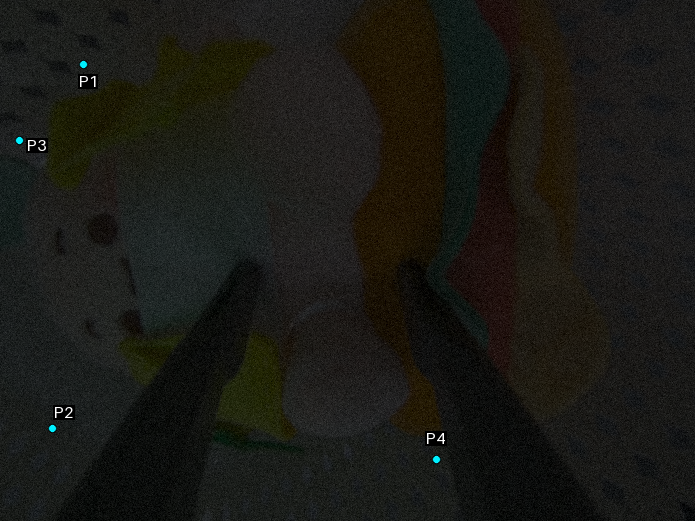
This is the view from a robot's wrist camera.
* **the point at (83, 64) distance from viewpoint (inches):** 4.5
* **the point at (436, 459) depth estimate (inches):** 5.7
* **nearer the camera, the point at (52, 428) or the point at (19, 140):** point at (19, 140)
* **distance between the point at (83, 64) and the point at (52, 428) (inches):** 6.3
